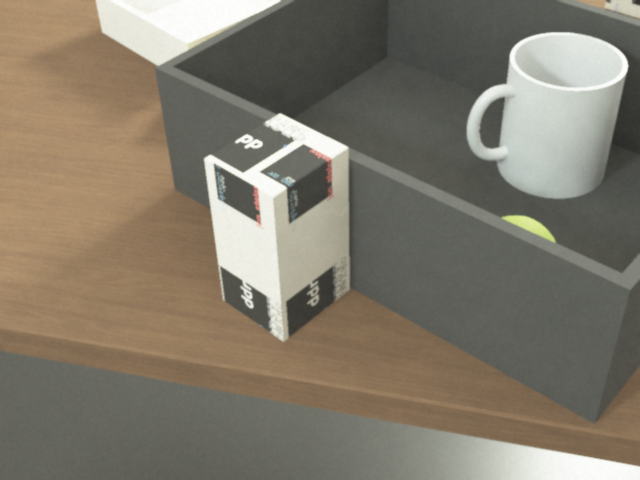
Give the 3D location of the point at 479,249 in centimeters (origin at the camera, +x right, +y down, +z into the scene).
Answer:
(10.1, 0.6, 57.9)

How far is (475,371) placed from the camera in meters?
0.629

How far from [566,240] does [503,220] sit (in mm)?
182

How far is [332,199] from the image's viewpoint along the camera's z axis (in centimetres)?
62.0

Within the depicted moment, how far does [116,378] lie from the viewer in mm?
1477

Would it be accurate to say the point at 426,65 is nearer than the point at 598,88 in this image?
No

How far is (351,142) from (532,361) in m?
0.310

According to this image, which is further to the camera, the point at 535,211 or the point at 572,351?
the point at 535,211

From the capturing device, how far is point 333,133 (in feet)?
2.783

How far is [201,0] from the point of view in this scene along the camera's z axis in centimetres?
106.3

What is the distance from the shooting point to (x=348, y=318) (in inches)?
26.40

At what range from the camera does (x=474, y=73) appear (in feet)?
2.907

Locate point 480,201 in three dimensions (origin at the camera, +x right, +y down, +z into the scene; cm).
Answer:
(13.4, -3.2, 76.6)

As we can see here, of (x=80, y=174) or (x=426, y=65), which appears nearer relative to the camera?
(x=80, y=174)

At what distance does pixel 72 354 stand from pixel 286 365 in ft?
0.536

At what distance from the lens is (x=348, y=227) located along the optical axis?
652mm

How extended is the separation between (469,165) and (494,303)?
23.5 cm
